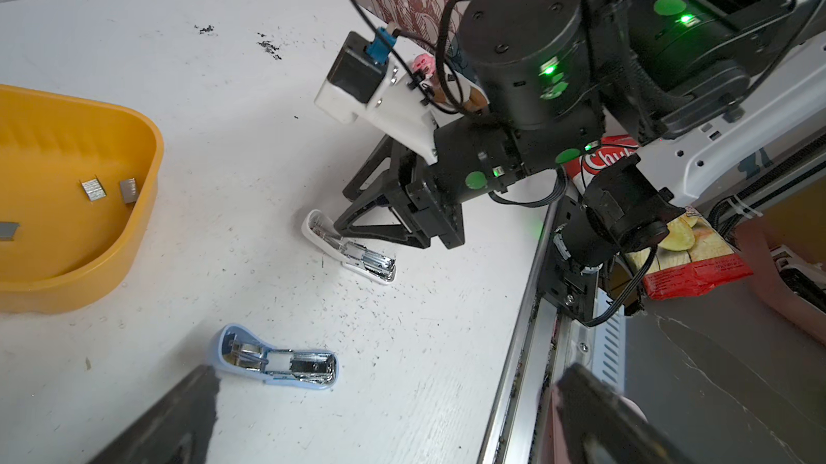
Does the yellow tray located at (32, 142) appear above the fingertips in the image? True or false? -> True.
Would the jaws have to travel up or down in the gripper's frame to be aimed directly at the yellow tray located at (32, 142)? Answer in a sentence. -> In the end effector's frame, pointing straight at the yellow tray located at (32, 142) requires the gripper to move down.
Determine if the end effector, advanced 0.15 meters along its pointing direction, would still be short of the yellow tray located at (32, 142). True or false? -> True.
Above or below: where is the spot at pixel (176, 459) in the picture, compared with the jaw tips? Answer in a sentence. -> The spot at pixel (176, 459) appears below the jaw tips in the picture.
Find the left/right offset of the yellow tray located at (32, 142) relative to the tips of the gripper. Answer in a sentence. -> Relative to the jaws, the side-to-side position of the yellow tray located at (32, 142) is 318 millimeters to the left.
